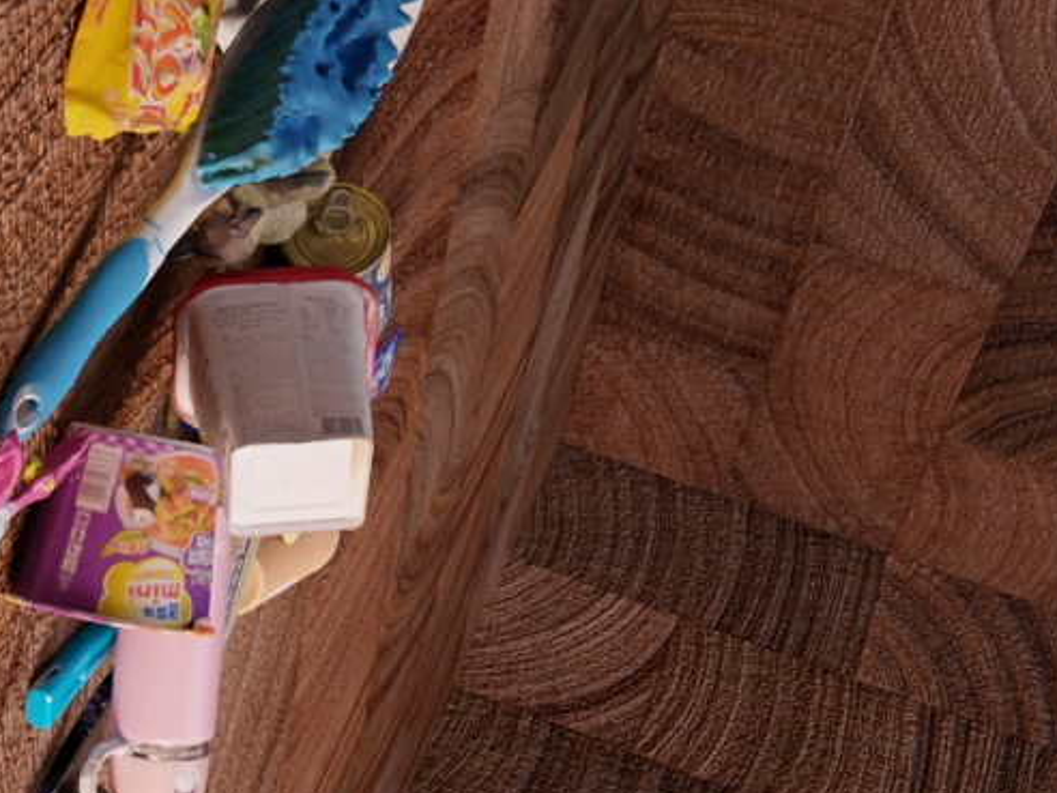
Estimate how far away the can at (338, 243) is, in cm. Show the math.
Edge pixels: (282, 245), (389, 321)
Real size: about 9.0 cm
Size in the image = sqrt((389 - 282)^2 + (321 - 245)^2) = 131 px
Focal length: about 1970 px
Depth = focal length * real size / size in the image = 1970 * 9.0 / 131 = 135.3 cm
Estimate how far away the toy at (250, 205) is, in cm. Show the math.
Edge pixels: (187, 251), (332, 165)
Real size: about 9.7 cm
Size in the image = sqrt((332 - 187)^2 + (251 - 165)^2) = 169 px
Depth = focal length * real size / size in the image = 1970 * 9.7 / 169 = 113.1 cm
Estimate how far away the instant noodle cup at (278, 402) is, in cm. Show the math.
Edge pixels: (276, 269), (276, 535)
Real size: about 14.7 cm
Size in the image = 535 - 269 = 266 px
Depth = focal length * real size / size in the image = 1970 * 14.7 / 266 = 108.9 cm
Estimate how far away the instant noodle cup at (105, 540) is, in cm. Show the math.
Edge pixels: (11, 576), (228, 577)
Real size: about 11.4 cm
Size in the image = sqrt((228 - 11)^2 + (577 - 576)^2) = 217 px
Depth = focal length * real size / size in the image = 1970 * 11.4 / 217 = 103.5 cm
